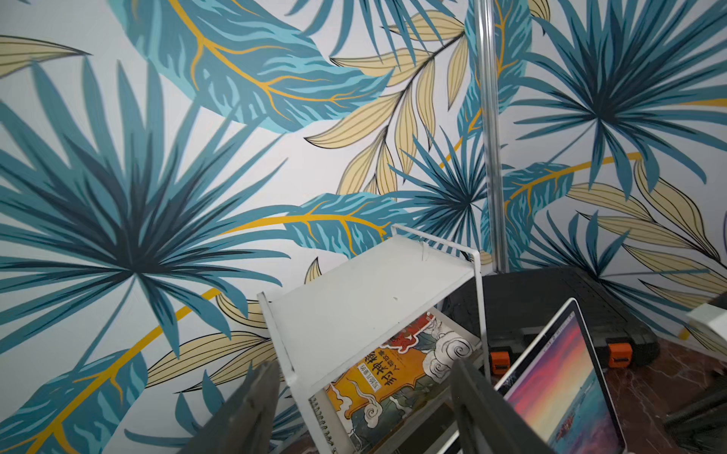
Please give the horizontal and the vertical move that line up the jaws with the laptop lid located at (554, 388). That's 0.211 meters right and 0.188 meters down.
camera to the laptop lid located at (554, 388) distance pls It's about 0.280 meters away.
